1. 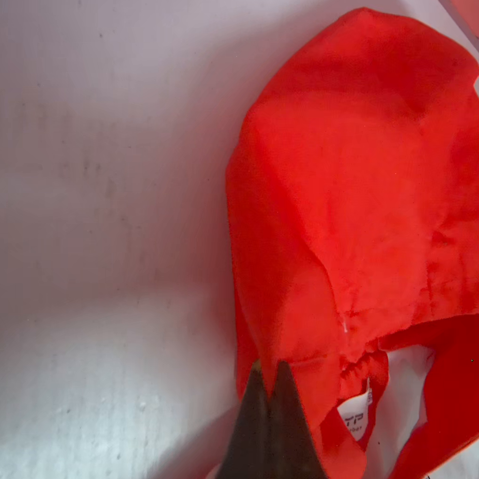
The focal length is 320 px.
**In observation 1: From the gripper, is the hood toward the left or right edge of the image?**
right

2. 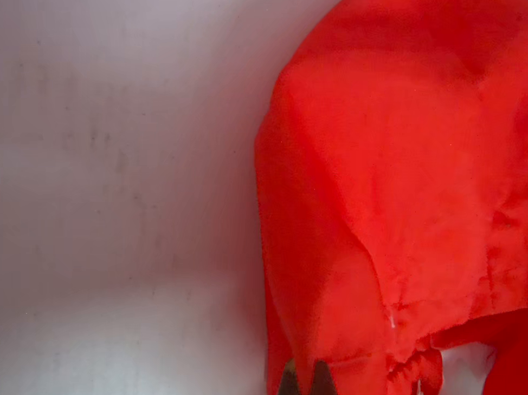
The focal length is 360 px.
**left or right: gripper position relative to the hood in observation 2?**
left

